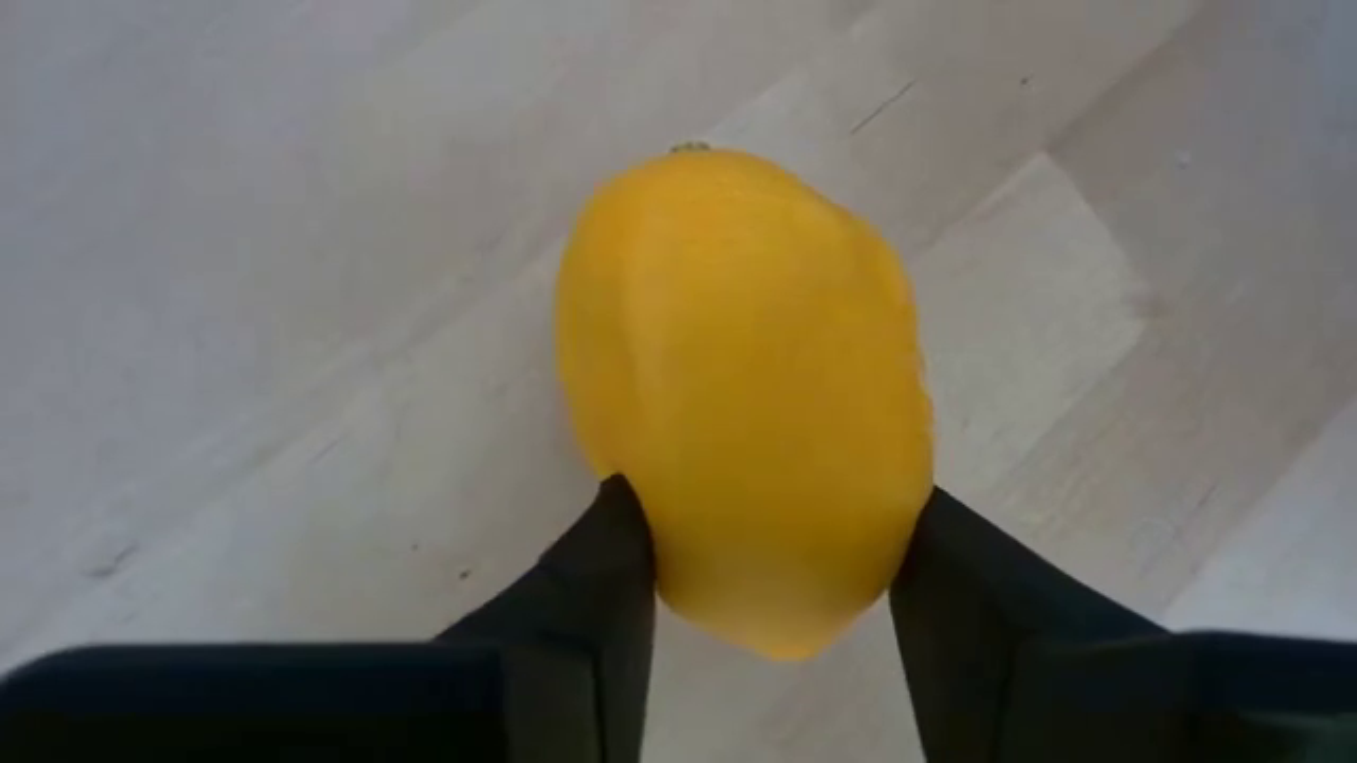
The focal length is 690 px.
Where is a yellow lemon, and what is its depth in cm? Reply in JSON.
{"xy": [741, 395], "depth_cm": 9.2}
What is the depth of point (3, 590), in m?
0.117
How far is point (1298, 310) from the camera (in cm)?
18.2
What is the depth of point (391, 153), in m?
0.135
